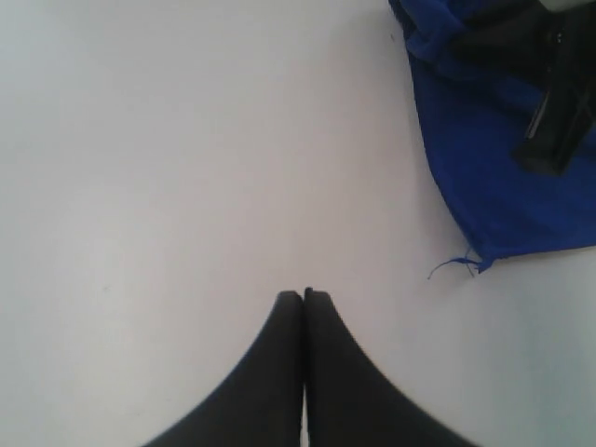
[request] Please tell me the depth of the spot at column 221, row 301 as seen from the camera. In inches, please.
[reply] 12.6
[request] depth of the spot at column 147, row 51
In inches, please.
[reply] 13.9
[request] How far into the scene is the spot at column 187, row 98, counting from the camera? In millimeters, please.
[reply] 348
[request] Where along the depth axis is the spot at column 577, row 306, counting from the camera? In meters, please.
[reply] 0.337
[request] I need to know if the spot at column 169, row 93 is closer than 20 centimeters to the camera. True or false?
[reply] false
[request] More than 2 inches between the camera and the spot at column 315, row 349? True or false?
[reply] true
